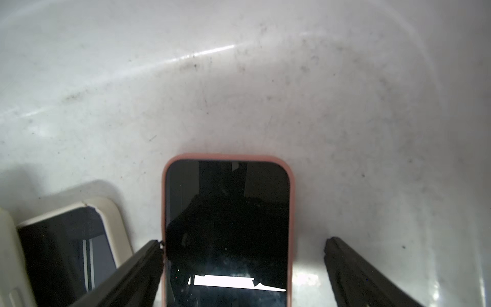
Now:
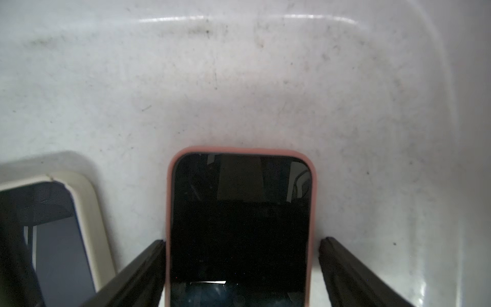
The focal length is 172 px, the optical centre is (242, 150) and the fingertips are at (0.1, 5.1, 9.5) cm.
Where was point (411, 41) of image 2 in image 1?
[389, 40]
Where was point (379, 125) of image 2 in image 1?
[369, 126]
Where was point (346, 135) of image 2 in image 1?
[335, 140]
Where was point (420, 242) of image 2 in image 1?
[432, 244]
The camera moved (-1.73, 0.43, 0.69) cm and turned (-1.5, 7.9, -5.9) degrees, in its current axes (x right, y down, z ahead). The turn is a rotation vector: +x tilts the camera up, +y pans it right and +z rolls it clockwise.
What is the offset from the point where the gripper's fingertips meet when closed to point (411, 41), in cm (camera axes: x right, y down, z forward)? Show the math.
In image 1: (389, 40)
Lens distortion: small
Corrected for the turn = (389, 40) rotated by (1.5, -7.9, 5.9) degrees = (363, 59)
Parallax in x = 363 - 411 = -48 px
Pixels from centre = 363 - 242 = 121 px
Depth = (focal length × move right - pixels from centre × move ahead) / parallax = (172 × (-1.73) - 121 × 0.69) / (-48) = (-297.56 - 83.49) / (-48) = -381.05 / (-48) = 7.9 cm
Right of the camera ≈ 7.7 cm
Down from the camera ≈ -4.7 cm
From the fingertips = (right, down, depth) - fingertips = (7.7, -4.7, 7.9) - (0.1, 5.1, 9.5) = (7.6, -9.8, -1.6) cm
Between the fingers? no
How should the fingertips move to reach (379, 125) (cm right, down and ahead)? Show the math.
In image 1: (369, 126)
Lens distortion: small
Corrected for the turn = (369, 126) rotated by (1.5, -7.9, 5.9) degrees = (338, 135)
Parallax in x = 338 - 379 = -41 px
Pixels from centre = 338 - 242 = 96 px
Depth = (focal length × move right - pixels from centre × move ahead) / parallax = (172 × (-1.73) - 96 × 0.69) / (-41) = (-297.56 - 66.24) / (-41) = -363.8 / (-41) = 8.9 cm
Right of the camera = (x - centre x) × depth / focal length = (379 - 242) × 8.9 / 172 = 7.1 cm
Down from the camera = (y - centre y) × depth / focal length = (125 - 150) × 8.9 / 172 = -1.3 cm
From the fingertips = (right, down, depth) - fingertips = (7.1, -1.3, 8.9) - (0.1, 5.1, 9.5) = (7.0, -6.4, -0.6) cm
Between the fingers? no
